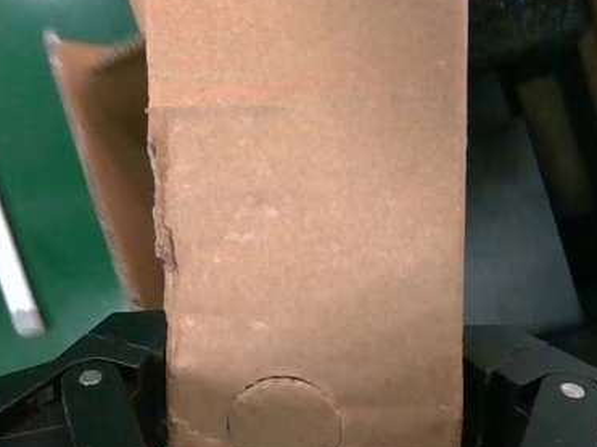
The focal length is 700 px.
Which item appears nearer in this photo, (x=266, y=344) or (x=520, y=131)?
(x=266, y=344)

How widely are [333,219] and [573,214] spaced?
513mm

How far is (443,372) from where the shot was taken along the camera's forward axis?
127mm

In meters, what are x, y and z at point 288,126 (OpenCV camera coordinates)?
(-0.002, -0.017, 0.125)

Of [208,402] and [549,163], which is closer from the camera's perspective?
[208,402]

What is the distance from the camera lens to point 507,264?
569mm

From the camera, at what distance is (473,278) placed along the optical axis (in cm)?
57.6

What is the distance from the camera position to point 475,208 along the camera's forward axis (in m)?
0.567

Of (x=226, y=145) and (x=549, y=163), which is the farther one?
(x=549, y=163)

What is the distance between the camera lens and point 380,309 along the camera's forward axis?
127 millimetres

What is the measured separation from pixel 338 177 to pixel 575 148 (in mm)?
513

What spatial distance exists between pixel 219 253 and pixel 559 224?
51.3 centimetres

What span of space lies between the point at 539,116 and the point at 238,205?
50.3cm

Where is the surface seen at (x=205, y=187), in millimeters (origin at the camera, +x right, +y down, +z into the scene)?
(-17, -6, 127)

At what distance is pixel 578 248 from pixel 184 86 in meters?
0.530

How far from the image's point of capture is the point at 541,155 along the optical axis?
1.918 feet

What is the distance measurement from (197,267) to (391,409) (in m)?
0.044

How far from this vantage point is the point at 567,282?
1.841 feet

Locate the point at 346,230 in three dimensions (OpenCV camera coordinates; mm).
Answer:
(8, 1, 126)

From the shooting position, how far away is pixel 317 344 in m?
0.128

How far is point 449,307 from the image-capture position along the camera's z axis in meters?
0.126
